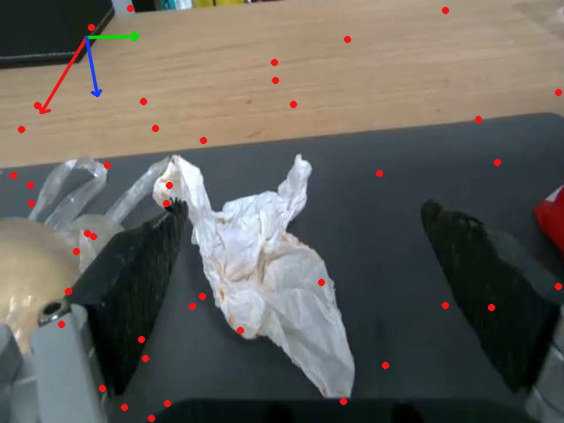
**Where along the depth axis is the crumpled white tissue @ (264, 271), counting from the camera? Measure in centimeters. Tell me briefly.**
That's 13.1 cm.

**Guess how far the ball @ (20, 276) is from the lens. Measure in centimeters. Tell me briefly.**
About 9.8 cm from the camera.

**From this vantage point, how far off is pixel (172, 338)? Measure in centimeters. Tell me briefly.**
Depth: 13.1 cm.

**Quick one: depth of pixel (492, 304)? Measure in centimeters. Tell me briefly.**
Depth: 8.5 cm.

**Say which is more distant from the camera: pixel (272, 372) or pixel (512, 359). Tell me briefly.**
Pixel (272, 372), by depth.

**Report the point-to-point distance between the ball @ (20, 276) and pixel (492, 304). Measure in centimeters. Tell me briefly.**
Estimated: 15.4 cm.

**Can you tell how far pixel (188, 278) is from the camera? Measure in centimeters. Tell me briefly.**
I'd say 14.7 cm.

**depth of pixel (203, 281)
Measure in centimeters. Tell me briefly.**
It's roughly 14.6 cm from the lens.

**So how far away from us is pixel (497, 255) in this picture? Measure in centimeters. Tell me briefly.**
8.3 cm, roughly.

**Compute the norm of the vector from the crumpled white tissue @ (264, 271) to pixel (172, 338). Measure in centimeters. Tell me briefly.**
I get 4.8 cm.

